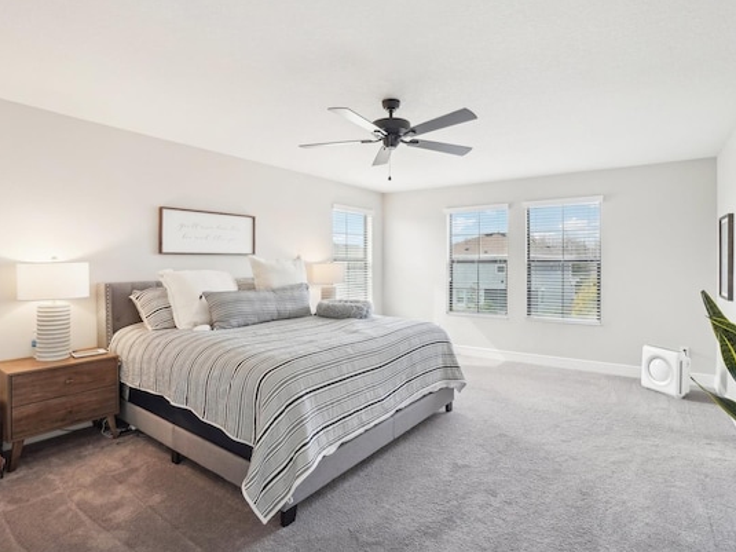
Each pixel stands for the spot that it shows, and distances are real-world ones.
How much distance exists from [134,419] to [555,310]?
4.69 m

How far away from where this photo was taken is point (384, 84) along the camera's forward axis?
2.65 m

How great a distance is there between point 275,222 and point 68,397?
272 cm

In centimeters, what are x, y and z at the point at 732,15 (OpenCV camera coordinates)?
(170, -121, 187)

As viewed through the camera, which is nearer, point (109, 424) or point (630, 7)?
point (630, 7)

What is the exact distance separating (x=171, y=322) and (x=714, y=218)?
5.44 meters

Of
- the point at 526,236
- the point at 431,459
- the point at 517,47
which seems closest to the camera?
the point at 517,47

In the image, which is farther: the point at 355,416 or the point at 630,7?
the point at 355,416

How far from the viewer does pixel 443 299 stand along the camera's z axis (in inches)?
243

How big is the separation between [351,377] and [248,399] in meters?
0.62

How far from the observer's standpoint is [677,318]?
4.49 meters

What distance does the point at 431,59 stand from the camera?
2339mm

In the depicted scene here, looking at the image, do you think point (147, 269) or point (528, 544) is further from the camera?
point (147, 269)

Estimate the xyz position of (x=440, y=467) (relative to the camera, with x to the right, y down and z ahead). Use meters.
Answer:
(0.48, 1.25, 2.69)

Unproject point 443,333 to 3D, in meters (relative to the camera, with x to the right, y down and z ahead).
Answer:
(0.67, 0.51, 3.64)

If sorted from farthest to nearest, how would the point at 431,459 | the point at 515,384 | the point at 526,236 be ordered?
the point at 526,236 → the point at 515,384 → the point at 431,459

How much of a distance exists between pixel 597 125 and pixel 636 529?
291 centimetres

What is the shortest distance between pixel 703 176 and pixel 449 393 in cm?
362

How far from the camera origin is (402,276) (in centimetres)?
657

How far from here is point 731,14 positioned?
186 cm

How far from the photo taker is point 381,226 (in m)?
6.70

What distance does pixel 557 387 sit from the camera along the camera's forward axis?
171 inches

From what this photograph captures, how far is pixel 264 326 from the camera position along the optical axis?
3.44 metres
